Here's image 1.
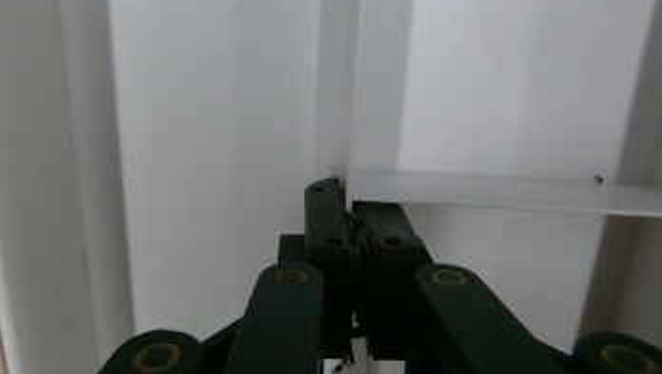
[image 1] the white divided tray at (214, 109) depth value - 16.8 cm
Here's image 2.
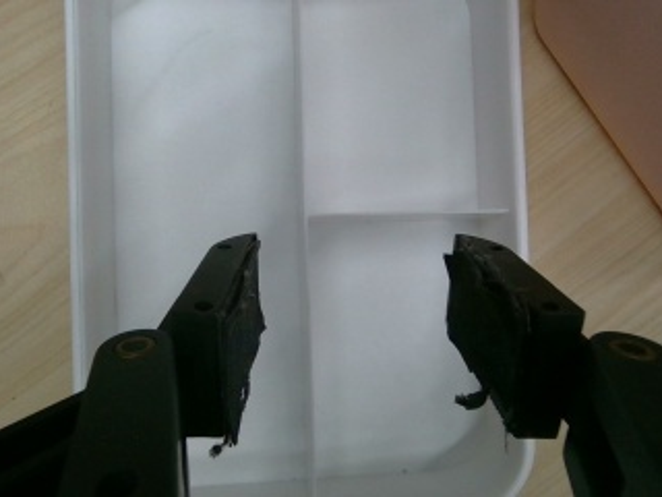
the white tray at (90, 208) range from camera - 15.7 cm
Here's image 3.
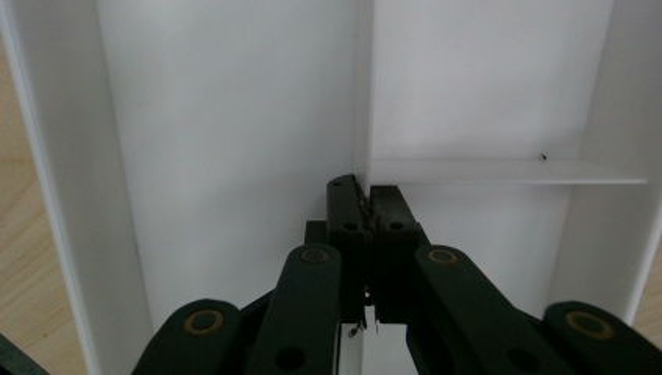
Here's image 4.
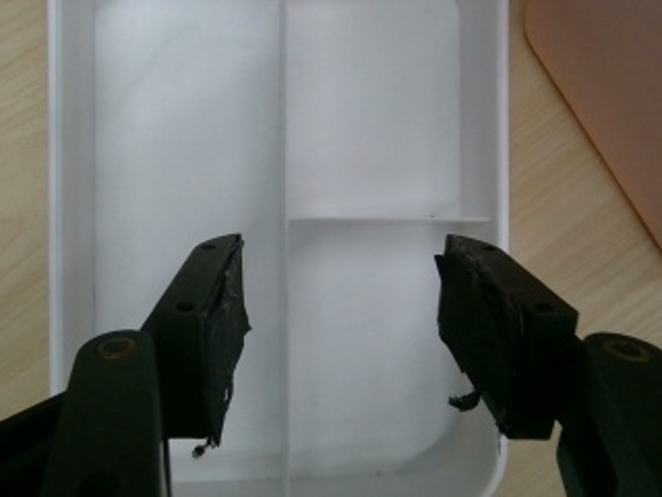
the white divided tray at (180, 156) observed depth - 17.6 cm
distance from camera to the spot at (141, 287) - 17.4 cm
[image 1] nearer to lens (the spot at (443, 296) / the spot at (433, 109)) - The spot at (443, 296)
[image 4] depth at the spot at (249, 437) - 18.1 cm
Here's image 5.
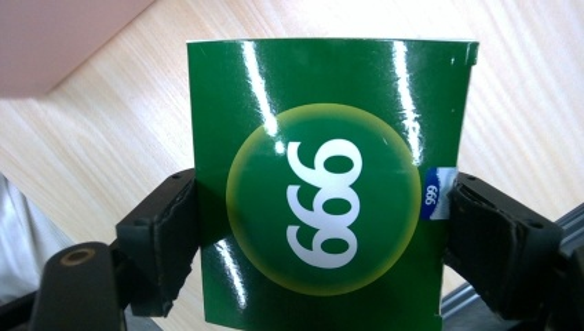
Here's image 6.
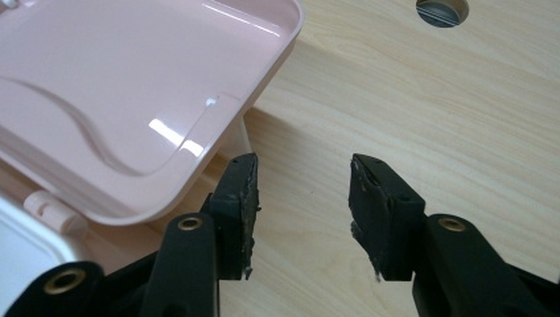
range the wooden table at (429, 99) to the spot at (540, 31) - 13.0 cm
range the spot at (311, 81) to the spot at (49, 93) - 19.4 cm
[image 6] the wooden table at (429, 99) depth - 25.2 cm
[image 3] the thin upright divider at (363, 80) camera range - 9.9 cm
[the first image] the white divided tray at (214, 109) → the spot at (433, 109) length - 8.9 cm
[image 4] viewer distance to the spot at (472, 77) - 18.6 cm
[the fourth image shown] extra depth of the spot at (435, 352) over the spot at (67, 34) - 3.3 cm
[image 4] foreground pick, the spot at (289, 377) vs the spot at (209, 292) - The spot at (209, 292)
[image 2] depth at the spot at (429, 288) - 18.8 cm
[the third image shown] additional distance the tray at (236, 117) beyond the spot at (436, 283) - 4.1 cm
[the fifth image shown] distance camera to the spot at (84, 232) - 23.5 cm
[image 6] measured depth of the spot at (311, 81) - 26.5 cm
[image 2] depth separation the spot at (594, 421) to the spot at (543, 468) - 12.5 cm
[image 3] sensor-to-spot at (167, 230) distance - 11.5 cm
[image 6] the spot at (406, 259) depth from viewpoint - 7.4 cm
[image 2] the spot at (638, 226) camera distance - 19.8 cm
